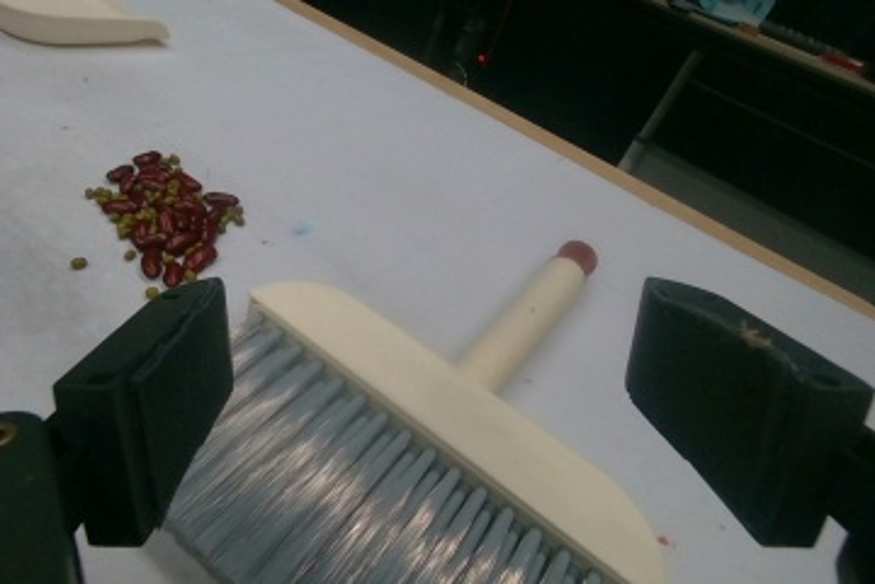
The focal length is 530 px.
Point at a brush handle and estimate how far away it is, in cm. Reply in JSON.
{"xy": [504, 346], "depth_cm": 21.0}
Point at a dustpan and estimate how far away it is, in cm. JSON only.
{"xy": [78, 27], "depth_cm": 34.3}
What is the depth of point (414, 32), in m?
1.663
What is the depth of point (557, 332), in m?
0.264
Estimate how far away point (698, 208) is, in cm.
154.5
